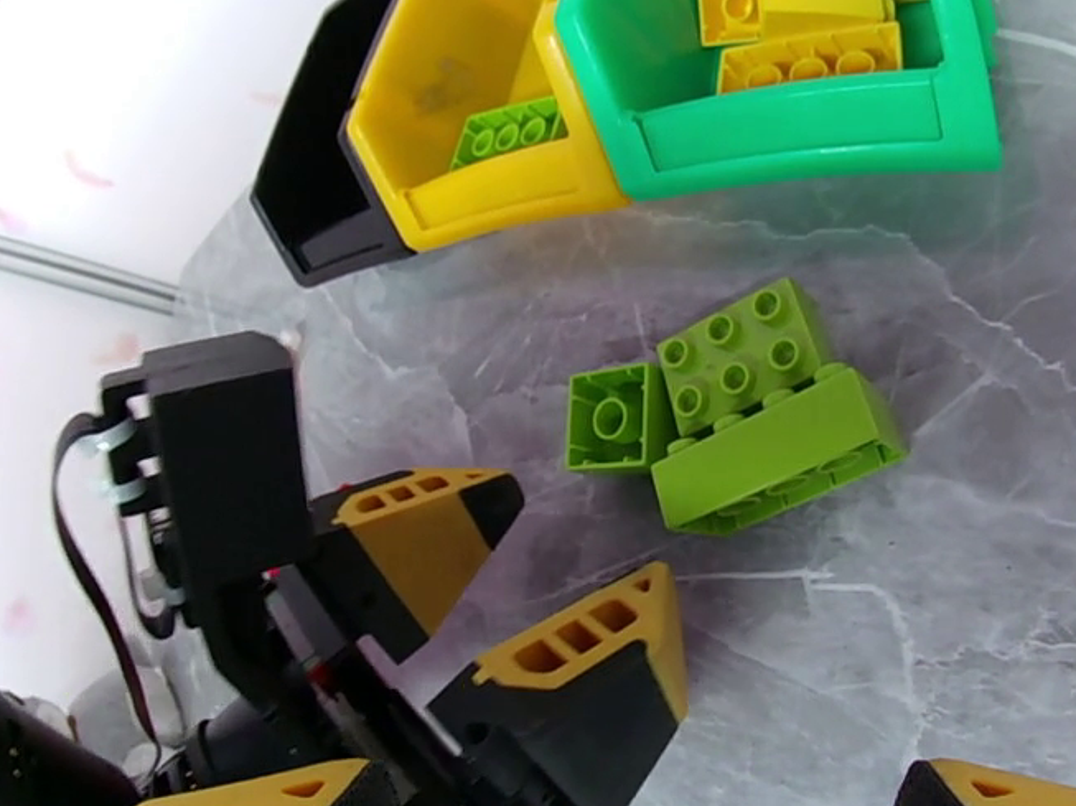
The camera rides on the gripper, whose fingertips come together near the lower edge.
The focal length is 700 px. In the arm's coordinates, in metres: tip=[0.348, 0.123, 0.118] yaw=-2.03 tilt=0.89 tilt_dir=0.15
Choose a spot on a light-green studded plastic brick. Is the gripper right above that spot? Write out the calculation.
Light-green studded plastic brick: at (620, 417)
Where the gripper would land: (876, 702)
Error right in the image ≈ -0.075 m
Error up in the image ≈ 0.089 m
Image right, in the arm's axes = (cos(yaw), sin(yaw)) = (cos(-2.03), sin(-2.03)) = (-0.443, -0.896)
Image up, in the arm's axes = (-sin(yaw), cos(yaw)) = (0.896, -0.443)
Move = error right × image right + error up × image up = -0.075 × (-0.443, -0.896) + 0.089 × (0.896, -0.443) = (0.113, 0.028) m
New position = tip + move = (0.348, 0.123) + (0.113, 0.028) = (0.461, 0.151) m
Length of the move = √(0.113² + 0.028²) = 0.116 m
Lined up (within 0.02 m)? 0.116 ≥ 0.02, so no
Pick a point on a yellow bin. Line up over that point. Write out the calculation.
Yellow bin: at (468, 45)
Where the gripper would land: (876, 702)
Error right in the image ≈ -0.147 m
Error up in the image ≈ 0.284 m
Image right, in the arm's axes = (cos(yaw), sin(yaw)) = (cos(-2.03), sin(-2.03)) = (-0.443, -0.896)
Image up, in the arm's axes = (-sin(yaw), cos(yaw)) = (0.896, -0.443)
Move = error right × image right + error up × image up = -0.147 × (-0.443, -0.896) + 0.284 × (0.896, -0.443) = (0.320, 0.006) m
New position = tip + move = (0.348, 0.123) + (0.320, 0.006) = (0.668, 0.129) m
Length of the move = √(0.320² + 0.006²) = 0.320 m
Lined up before the move (within 0.02 m)? 0.320 ≥ 0.02, so no
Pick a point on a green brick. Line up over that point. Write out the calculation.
Green brick: at (762, 345)
Where the gripper would land: (876, 702)
Error right in the image ≈ -0.021 m
Error up in the image ≈ 0.100 m
Image right, in the arm's axes = (cos(yaw), sin(yaw)) = (cos(-2.03), sin(-2.03)) = (-0.443, -0.896)
Image up, in the arm's axes = (-sin(yaw), cos(yaw)) = (0.896, -0.443)
Move = error right × image right + error up × image up = -0.021 × (-0.443, -0.896) + 0.100 × (0.896, -0.443) = (0.099, -0.025) m
New position = tip + move = (0.348, 0.123) + (0.099, -0.025) = (0.447, 0.098) m
Length of the move = √(0.099² + (-0.025)²) = 0.102 m
Lined up before the move (within 0.02 m)? 0.102 ≥ 0.02, so no
